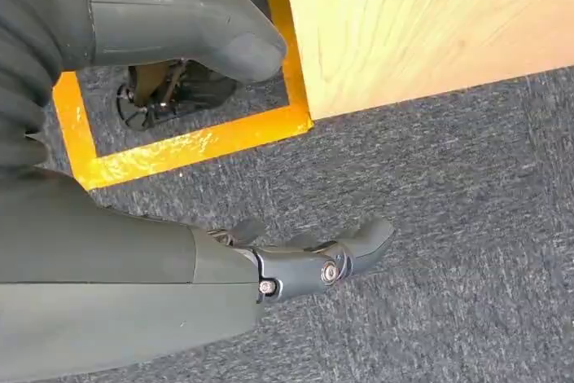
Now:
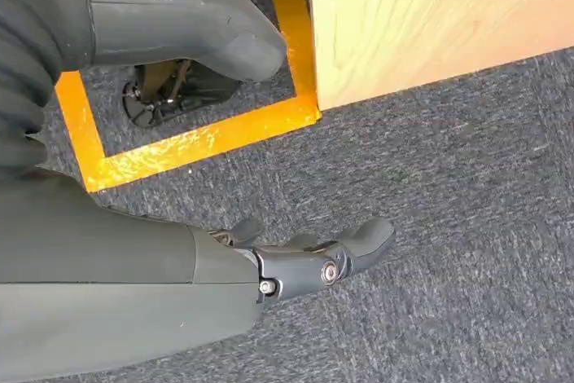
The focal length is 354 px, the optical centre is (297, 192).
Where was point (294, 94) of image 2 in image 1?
[287, 102]
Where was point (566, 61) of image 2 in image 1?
[557, 81]
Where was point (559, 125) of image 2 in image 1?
[548, 144]
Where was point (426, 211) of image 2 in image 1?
[413, 224]
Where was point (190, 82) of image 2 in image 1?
[184, 87]
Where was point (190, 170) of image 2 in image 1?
[180, 174]
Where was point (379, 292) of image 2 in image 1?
[363, 302]
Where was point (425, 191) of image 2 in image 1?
[413, 204]
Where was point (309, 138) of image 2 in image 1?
[300, 147]
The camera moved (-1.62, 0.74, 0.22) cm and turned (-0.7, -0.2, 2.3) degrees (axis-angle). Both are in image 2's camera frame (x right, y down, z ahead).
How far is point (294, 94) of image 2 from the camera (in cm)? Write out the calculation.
In image 1: (287, 102)
Lens distortion: small
With the camera's turn undone = (287, 102) rotated by (0.7, 0.2, -2.3) degrees = (285, 98)
Disparity in x = 285 - 294 = -9 px, too small to triangulate
Estimated depth ≈ 59.9 cm
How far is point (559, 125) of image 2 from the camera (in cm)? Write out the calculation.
In image 1: (548, 144)
Lens distortion: small
With the camera's turn undone = (548, 144) rotated by (0.7, 0.2, -2.3) degrees = (548, 129)
Disparity in x = 548 - 559 = -11 px
Pixels from centre = 548 - 297 = 251 px
Depth = (focal length · move right - pixels from centre · move ahead) / disparity = (354 · (-1.62) - 251 · 0.22) / (-11) = (-573.48 - 55.22) / (-11) = -628.7 / (-11) = 57.2 cm
